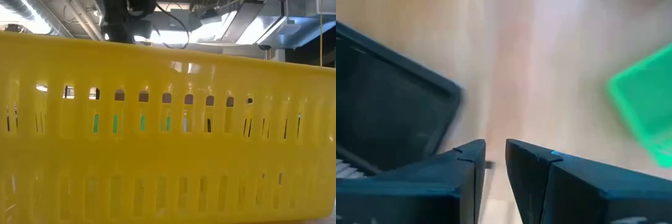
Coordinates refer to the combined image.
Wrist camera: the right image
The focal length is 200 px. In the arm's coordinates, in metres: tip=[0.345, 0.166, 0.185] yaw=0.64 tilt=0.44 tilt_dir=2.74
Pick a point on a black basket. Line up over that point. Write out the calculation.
Black basket: pixel (358, 112)
Going straight down, the gripper lands at: (515, 129)
Gap right in the picture ≈ -0.248 m
Gap up in the picture ≈ 0.027 m
Picture right, in the arm's axes = (cos(yaw), sin(yaw)) = (cos(0.64), sin(0.64)) = (0.802, 0.597)
Picture up, in the arm's axes = (-sin(yaw), cos(yaw)) = (-0.597, 0.802)
Move = gap right * picture right + gap up * picture up = -0.248 * (0.802, 0.597) + 0.027 * (-0.597, 0.802) = (-0.215, -0.126) m
Goal = tip + move = (0.345, 0.166) + (-0.215, -0.126) = (0.130, 0.040) m
Length of the move = sqrt((-0.215)^2 + (-0.126)^2) = 0.249 m
Lined up before the move (within 0.02 m)? 0.249 >= 0.02, so no
